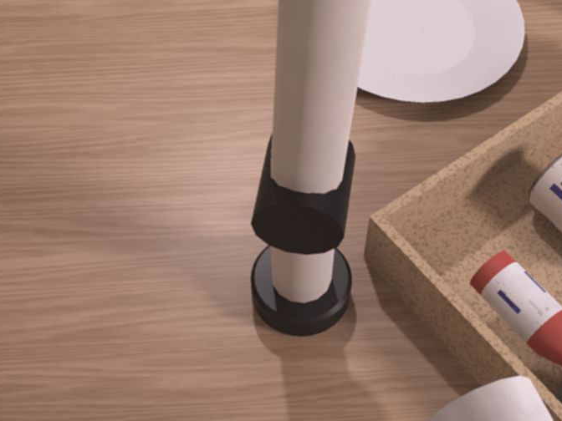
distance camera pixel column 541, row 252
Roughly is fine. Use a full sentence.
The depth at pixel column 541, row 252 is 0.87 m.
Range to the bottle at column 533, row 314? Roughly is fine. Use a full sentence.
The bottle at column 533, row 314 sits 0.74 m from the camera.
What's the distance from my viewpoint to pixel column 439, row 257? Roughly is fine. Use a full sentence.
Relative to the camera, pixel column 439, row 257 sits at a depth of 0.86 m.
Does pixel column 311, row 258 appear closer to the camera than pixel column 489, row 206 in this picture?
Yep.
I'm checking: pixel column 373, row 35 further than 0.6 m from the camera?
Yep.
